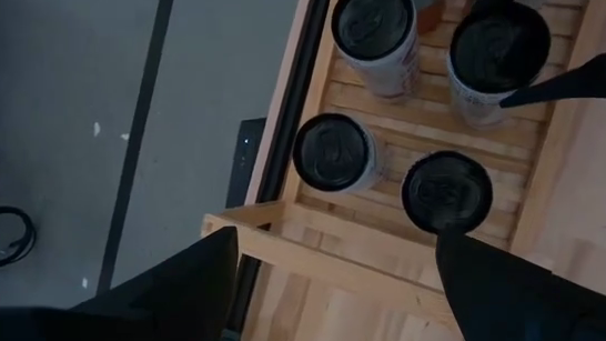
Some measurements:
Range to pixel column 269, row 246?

Along the camera's viewing axis, pixel column 269, row 246 is 250 mm out.

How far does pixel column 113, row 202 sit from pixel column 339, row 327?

Pixel column 339, row 327 and pixel column 113, row 202 are 1421 mm apart.

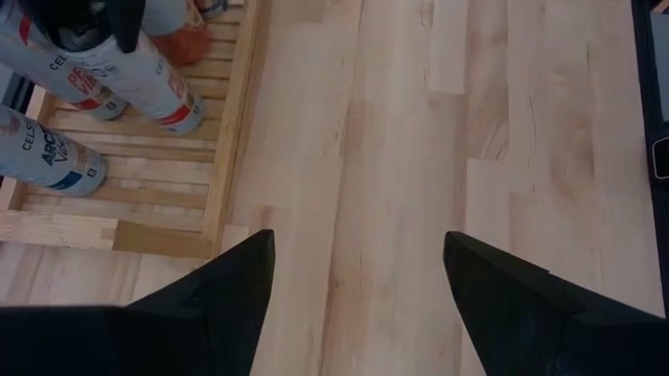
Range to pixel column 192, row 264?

Along the camera's viewing axis, pixel column 192, row 264 is 364 mm out.

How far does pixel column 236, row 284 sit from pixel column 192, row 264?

Pixel column 192, row 264 and pixel column 236, row 284 are 327 mm apart.

